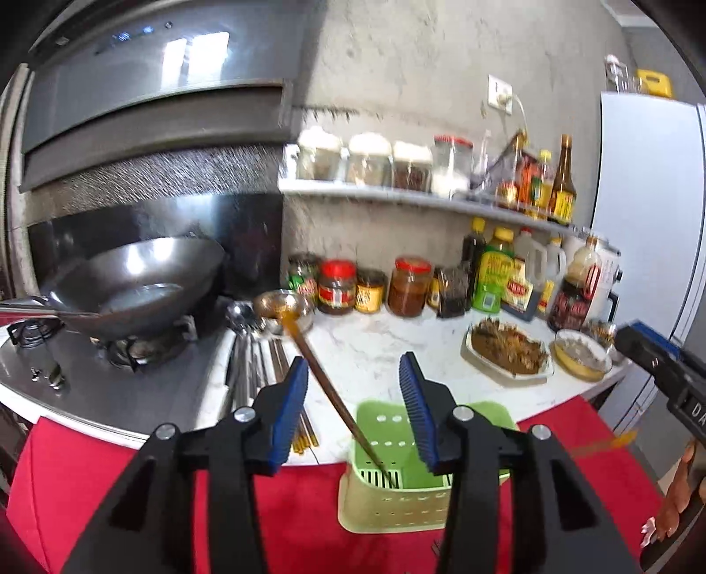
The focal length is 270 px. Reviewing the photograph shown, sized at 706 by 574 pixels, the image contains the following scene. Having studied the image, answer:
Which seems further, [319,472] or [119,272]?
[119,272]

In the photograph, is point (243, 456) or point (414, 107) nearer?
point (243, 456)

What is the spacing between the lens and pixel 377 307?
2.114ft

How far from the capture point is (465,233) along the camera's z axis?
66.2 cm

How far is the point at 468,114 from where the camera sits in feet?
1.719

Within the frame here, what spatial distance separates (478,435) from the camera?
64 mm

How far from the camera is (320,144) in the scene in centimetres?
42.3

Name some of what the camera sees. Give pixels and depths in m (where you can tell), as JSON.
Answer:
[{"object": "food plate", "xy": [508, 349], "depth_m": 0.488}, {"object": "brown chopstick", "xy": [336, 398]}, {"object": "wok", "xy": [133, 287], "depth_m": 0.448}, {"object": "red cloth", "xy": [287, 508], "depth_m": 0.219}, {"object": "fridge", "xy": [653, 221]}, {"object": "pale green utensil holder", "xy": [397, 504], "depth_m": 0.162}]

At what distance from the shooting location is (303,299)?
0.558 m

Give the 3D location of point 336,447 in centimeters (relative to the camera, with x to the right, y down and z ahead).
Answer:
(-2.0, 19.0, 31.1)

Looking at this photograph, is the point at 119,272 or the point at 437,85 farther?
the point at 437,85

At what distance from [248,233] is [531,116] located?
0.856m

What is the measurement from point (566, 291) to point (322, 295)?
2.186 ft

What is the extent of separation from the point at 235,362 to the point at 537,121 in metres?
0.996

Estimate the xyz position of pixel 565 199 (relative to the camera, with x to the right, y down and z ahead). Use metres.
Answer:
(0.578, -0.266, 0.537)

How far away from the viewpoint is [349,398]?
398mm

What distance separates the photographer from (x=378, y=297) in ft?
2.081

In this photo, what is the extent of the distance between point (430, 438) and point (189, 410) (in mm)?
368
